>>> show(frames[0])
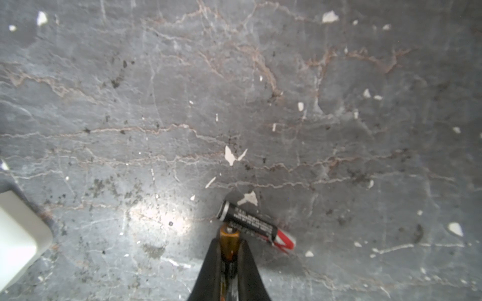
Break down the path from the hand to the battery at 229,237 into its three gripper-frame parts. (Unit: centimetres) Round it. Move the gripper 0 centimetres to the right, 1 centimetre up and 0 centimetres back.
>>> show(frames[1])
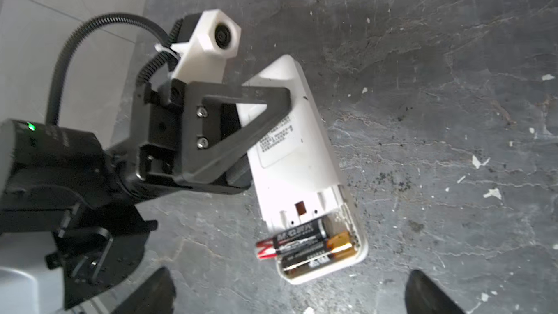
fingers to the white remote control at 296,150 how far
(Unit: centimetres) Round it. Approximately 8 centimetres.
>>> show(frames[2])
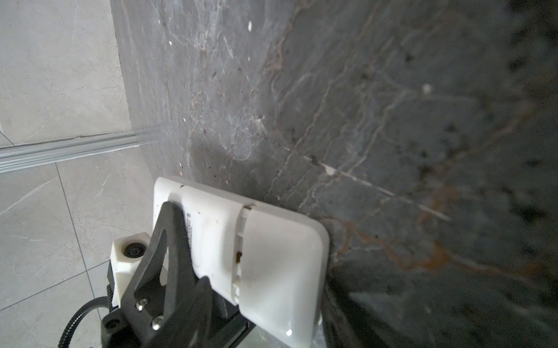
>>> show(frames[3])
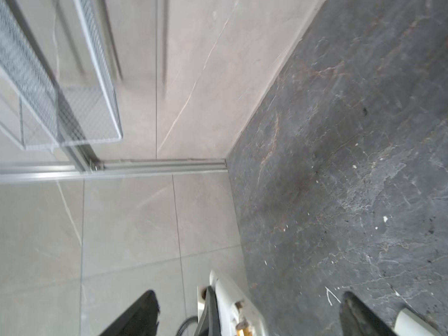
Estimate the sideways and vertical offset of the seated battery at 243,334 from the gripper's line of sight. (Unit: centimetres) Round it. Approximately 0 centimetres to the left and 6 centimetres down.
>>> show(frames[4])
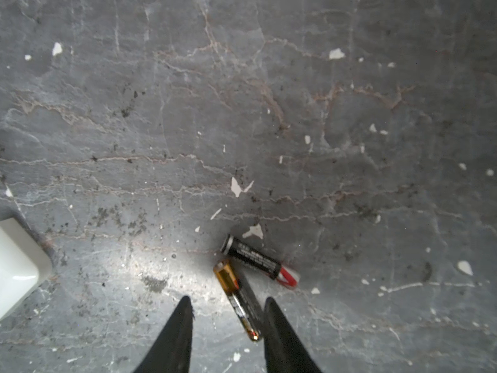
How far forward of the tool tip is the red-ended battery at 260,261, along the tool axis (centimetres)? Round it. Approximately 2 centimetres.
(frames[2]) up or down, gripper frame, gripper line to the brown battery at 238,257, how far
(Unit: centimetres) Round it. It's 1 centimetre up.
